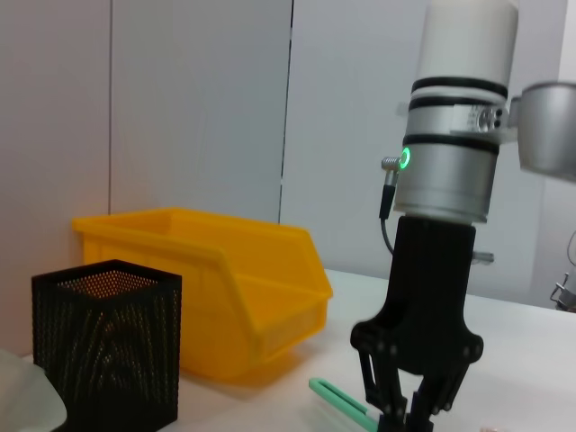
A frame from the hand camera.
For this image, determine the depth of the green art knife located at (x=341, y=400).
410 mm.
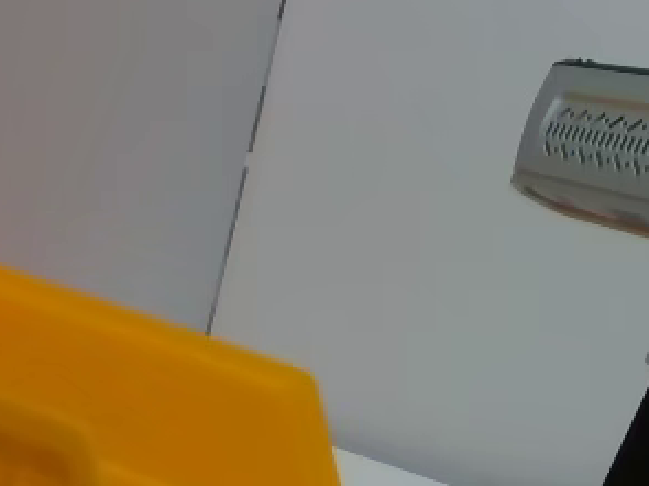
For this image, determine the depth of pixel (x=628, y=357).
825 mm.
